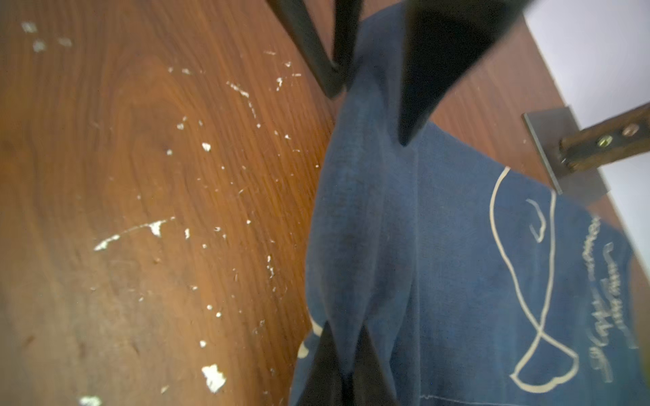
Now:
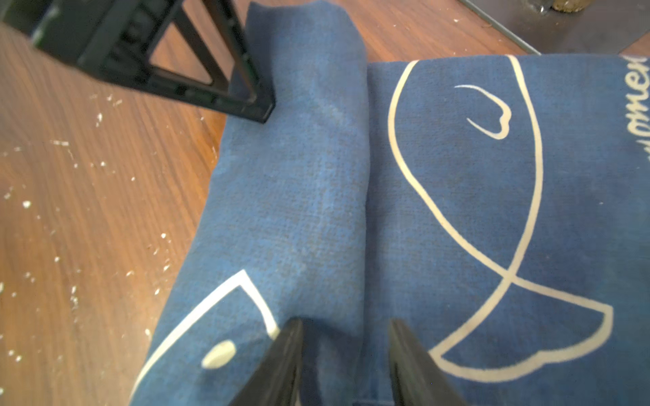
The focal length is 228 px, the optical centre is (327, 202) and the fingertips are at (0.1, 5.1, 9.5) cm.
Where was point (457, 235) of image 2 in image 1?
[523, 301]
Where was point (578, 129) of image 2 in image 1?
[567, 246]
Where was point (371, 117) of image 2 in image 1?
[473, 196]
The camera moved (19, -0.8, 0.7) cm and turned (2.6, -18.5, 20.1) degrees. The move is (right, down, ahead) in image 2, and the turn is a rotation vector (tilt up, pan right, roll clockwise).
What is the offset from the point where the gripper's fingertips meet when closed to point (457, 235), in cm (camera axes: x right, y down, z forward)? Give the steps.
Match in image 1: (523, 301)
Lens distortion: small
Corrected for the turn = (523, 301) rotated by (-2.6, 18.5, -20.1) degrees = (761, 237)
Parallax in x = 761 - 457 = 304 px
Pixels from centre = 761 - 327 = 434 px
Depth = (focal length · move right - pixels from centre · move ahead) / parallax = (228 · 19 - 434 · 0.7) / 304 = (4332 - 303.8) / 304 = 4028.2 / 304 = 13.3 cm
Right of the camera ≈ 7.5 cm
Down from the camera ≈ 1.8 cm
From the fingertips = (right, down, depth) - fingertips = (7.5, 1.8, 13.3) - (0.1, 5.1, 9.5) = (7.4, -3.3, 3.8) cm
Between the fingers? no
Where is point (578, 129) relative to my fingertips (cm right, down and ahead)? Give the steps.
Match in image 1: (567, 246)
Lens distortion: small
Corrected for the turn = (567, 246) rotated by (-2.6, 18.5, -20.1) degrees = (820, 130)
Parallax in x = 820 - 578 = 242 px
Pixels from centre = 820 - 327 = 493 px
Depth = (focal length · move right - pixels from centre · move ahead) / parallax = (228 · 19 - 493 · 0.7) / 242 = (4332 - 345.1) / 242 = 3986.9 / 242 = 16.5 cm
Right of the camera ≈ 18.2 cm
Down from the camera ≈ -5.0 cm
From the fingertips = (right, down, depth) - fingertips = (18.2, -5.0, 16.5) - (0.1, 5.1, 9.5) = (18.1, -10.1, 7.0) cm
Between the fingers? no
